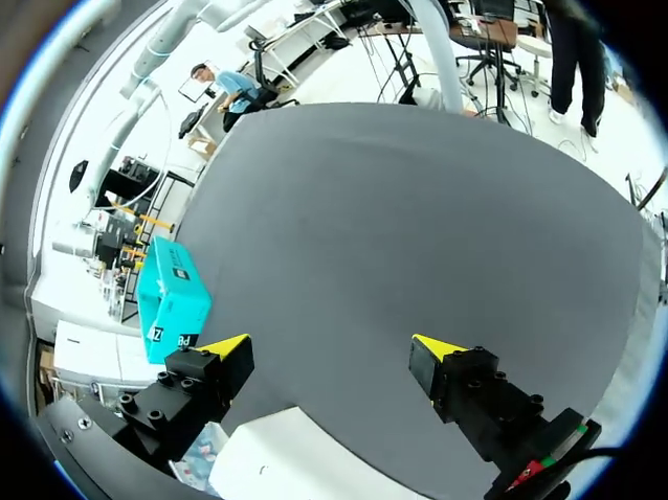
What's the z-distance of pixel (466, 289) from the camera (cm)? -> 26.9
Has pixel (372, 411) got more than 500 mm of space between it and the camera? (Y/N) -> N
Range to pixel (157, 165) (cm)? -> 214.3
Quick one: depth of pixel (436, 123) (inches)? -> 14.4
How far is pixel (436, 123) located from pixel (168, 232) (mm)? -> 3634
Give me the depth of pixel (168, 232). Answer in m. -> 2.714
